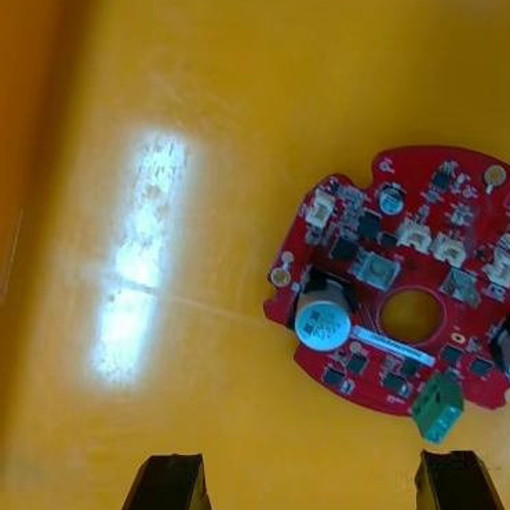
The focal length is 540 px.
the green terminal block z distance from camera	16 cm.
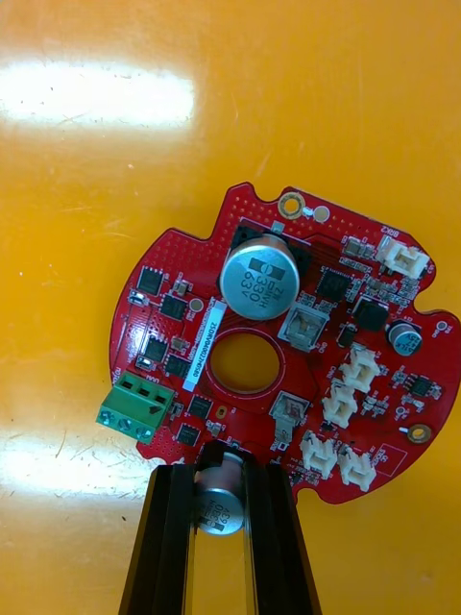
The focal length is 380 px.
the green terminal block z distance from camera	10 cm.
